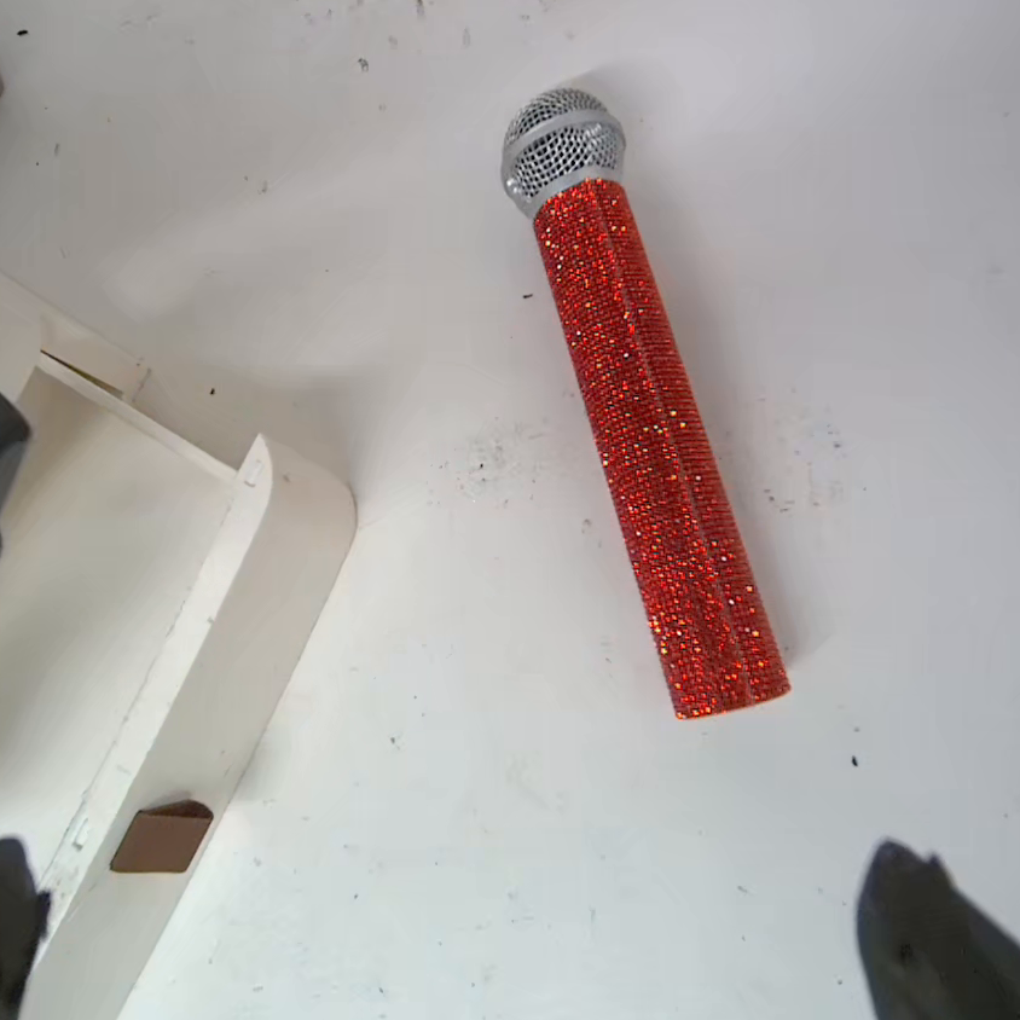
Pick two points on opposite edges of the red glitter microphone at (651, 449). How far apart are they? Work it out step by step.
Physical span: about 22.0 cm
Edges: (544, 95), (730, 710)
Span in pixels = sqrt((730 - 544)^2 + (710 - 95)^2) = 643 px
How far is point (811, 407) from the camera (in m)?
0.31
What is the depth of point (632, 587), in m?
0.31
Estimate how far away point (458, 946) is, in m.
0.30
